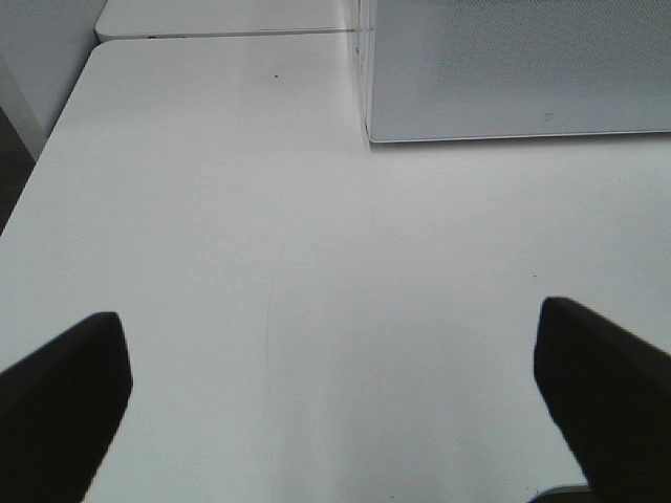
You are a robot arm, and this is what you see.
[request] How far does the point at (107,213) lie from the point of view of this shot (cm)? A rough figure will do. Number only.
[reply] 49
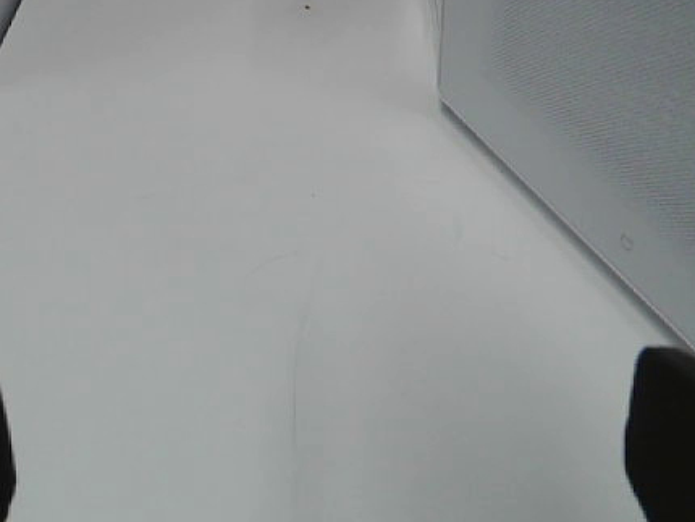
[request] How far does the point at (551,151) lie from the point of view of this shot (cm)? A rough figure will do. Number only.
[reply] 44
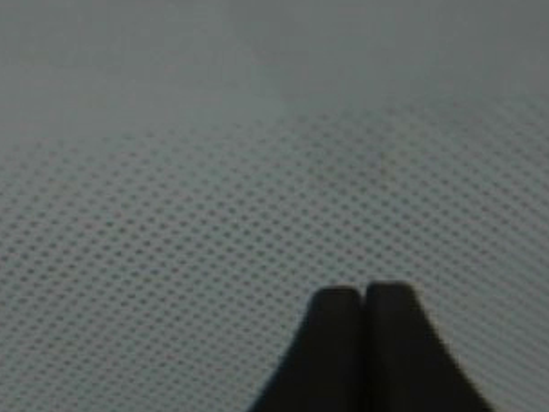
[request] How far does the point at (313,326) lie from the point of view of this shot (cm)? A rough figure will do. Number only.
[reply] 11
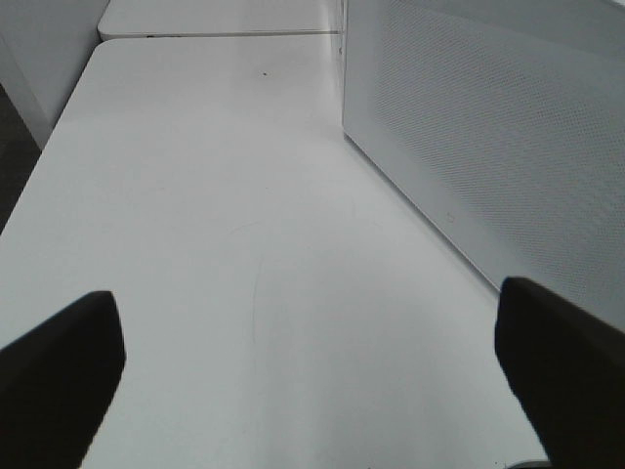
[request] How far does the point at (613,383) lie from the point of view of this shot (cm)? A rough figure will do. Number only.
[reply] 8
